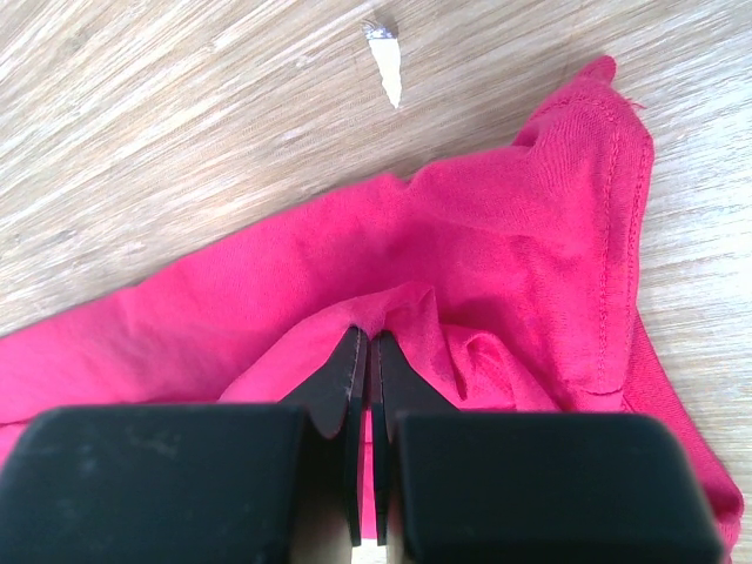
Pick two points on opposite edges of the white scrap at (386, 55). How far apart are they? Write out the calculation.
Actual size ≈ 2.4 cm
Edges: (377, 26), (400, 94)
Size in pixels = √((400 - 377)² + (94 - 26)²) = 72 px
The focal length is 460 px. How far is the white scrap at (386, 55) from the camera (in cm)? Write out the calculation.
Distance from the camera = focal length · actual size / size in pixels = 460 · 2.4 / 72 = 15.3 cm
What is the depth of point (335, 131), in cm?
18.0
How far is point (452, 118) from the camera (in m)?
0.161
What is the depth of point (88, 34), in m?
0.205
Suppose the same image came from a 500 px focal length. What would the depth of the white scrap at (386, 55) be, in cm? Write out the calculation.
Distance from the camera = focal length · actual size / size in pixels = 500 · 2.4 / 72 = 16.7 cm
